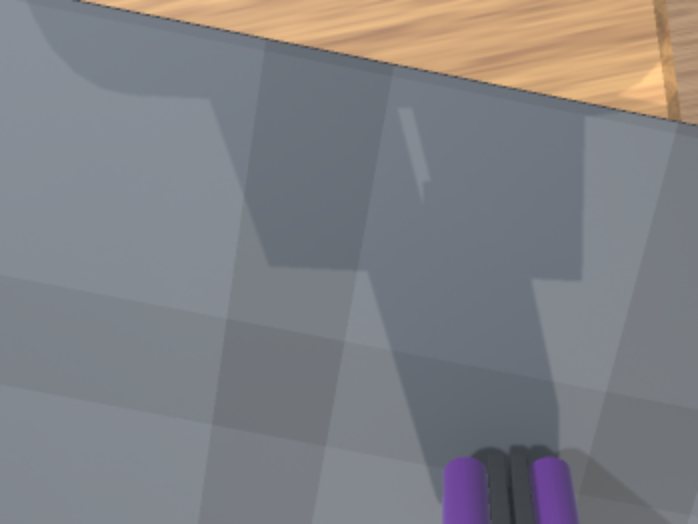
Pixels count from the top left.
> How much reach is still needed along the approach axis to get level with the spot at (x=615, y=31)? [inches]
The spot at (x=615, y=31): 0.7in.
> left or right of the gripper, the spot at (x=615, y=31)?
Easy: right.
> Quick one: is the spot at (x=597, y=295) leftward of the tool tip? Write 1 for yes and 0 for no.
0
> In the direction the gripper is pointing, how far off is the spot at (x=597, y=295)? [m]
0.009m.
